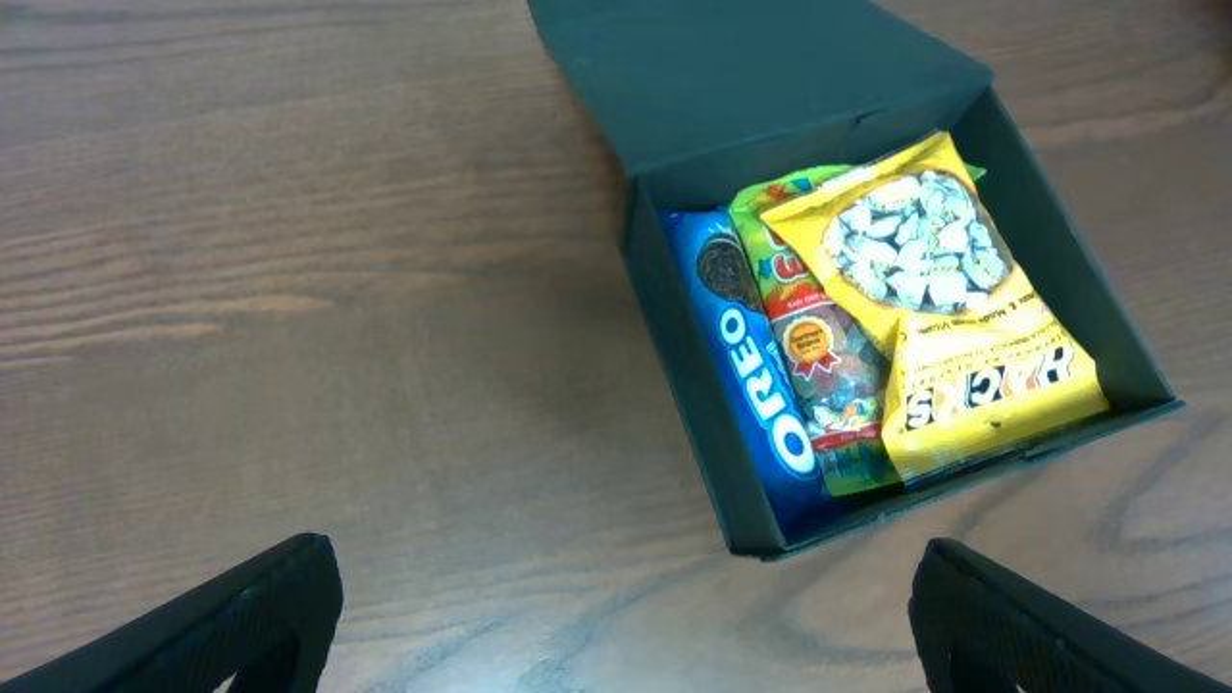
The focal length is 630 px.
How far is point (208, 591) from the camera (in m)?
0.07
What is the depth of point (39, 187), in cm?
35.8
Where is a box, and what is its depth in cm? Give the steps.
Position in the image: (738, 93)
Edges: (635, 286), (1025, 142)
Span in pixels = sqrt((1025 - 635)^2 + (286 - 142)^2) = 416 px
Actual span ≈ 21.0 cm
Depth = focal length * actual span / span in pixels = 630 * 21.0 / 416 = 31.8 cm
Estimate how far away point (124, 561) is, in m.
0.30
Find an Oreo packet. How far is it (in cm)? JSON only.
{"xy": [707, 251], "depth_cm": 32.0}
